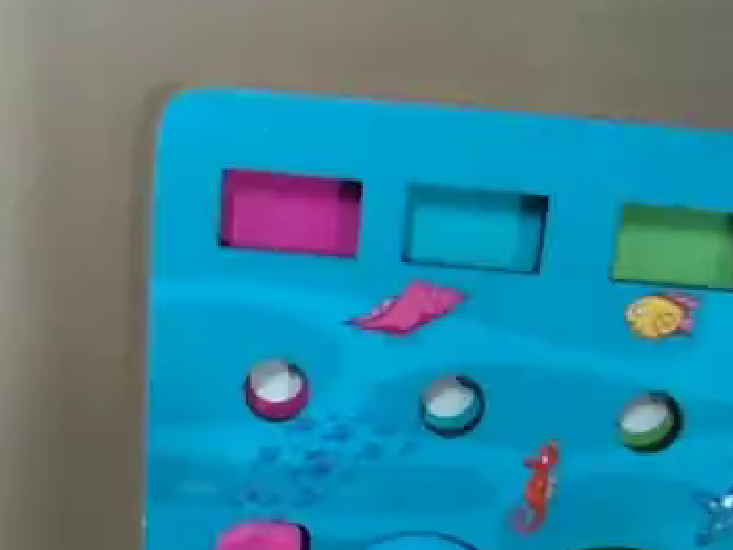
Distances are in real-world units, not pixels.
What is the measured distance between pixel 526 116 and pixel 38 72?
0.086 metres

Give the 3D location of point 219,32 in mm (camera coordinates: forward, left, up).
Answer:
(146, 26, 42)

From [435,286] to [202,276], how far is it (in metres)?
0.042

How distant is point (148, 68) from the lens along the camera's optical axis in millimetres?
146

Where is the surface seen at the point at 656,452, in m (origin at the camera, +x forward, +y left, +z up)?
(0.154, -0.054, -0.034)

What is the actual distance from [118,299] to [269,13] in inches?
2.30

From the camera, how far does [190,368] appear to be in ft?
0.486

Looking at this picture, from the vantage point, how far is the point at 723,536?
6.18 inches

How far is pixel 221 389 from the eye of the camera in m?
0.149

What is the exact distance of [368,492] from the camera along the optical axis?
0.153 metres

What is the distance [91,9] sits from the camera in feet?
0.474

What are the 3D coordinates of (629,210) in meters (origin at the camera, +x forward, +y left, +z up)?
(0.150, -0.046, 0.011)

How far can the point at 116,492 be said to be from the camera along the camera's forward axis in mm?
157

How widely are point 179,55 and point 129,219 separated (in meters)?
0.031

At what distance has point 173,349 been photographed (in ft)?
0.484

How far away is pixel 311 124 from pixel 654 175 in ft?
0.197

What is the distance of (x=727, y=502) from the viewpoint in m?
0.156

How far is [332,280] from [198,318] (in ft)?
0.083
